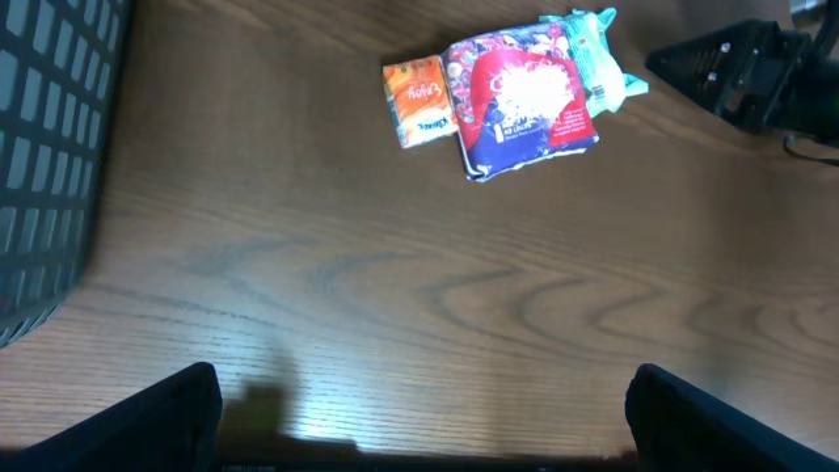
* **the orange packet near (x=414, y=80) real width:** 2.1 inches
